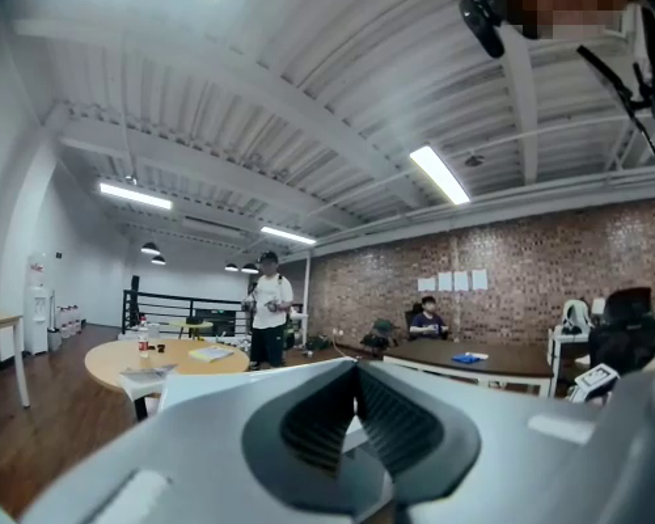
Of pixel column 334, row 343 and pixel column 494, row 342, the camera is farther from pixel column 334, row 343.
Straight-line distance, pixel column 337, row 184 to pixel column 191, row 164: 2.05 metres.
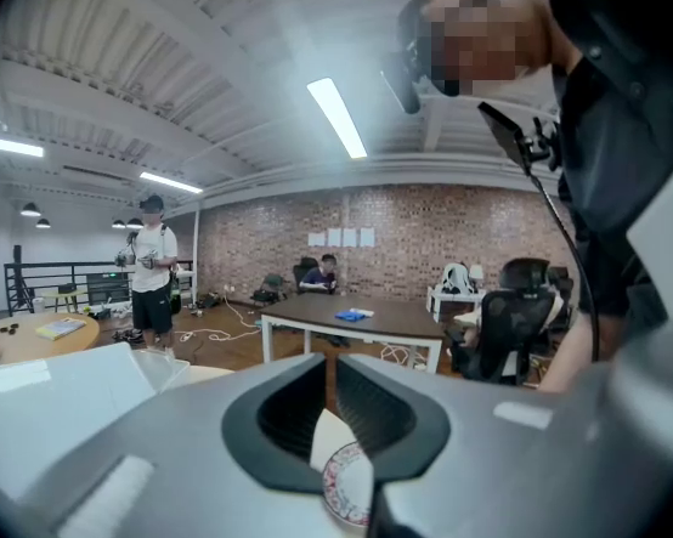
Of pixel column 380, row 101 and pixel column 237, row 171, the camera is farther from pixel column 237, row 171.
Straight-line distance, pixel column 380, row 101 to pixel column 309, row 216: 2.02 metres.
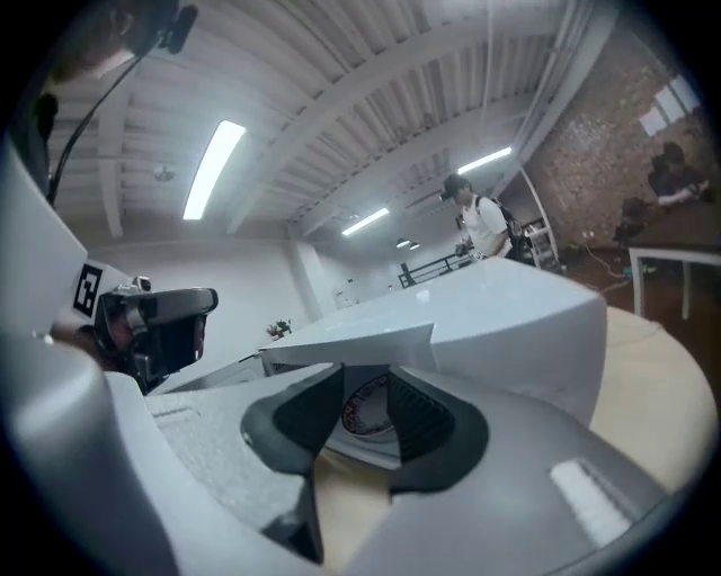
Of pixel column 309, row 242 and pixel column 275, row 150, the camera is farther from pixel column 309, row 242.
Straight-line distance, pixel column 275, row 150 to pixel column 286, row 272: 2.20 metres.
